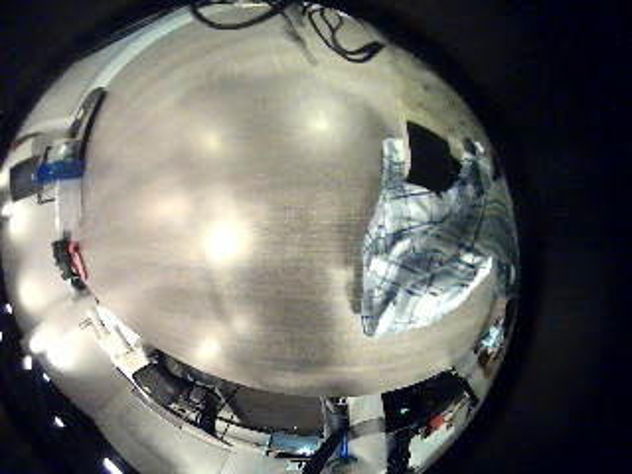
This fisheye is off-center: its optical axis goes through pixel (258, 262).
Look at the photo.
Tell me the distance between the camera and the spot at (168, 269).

Around 0.206 metres.

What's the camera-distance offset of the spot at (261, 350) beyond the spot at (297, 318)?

Around 0.035 metres.

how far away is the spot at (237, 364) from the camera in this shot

Around 0.232 metres.

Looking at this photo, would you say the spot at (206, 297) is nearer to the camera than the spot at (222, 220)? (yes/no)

No.

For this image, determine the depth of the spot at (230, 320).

Around 0.199 metres.

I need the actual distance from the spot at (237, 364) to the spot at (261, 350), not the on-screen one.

Around 0.072 metres.

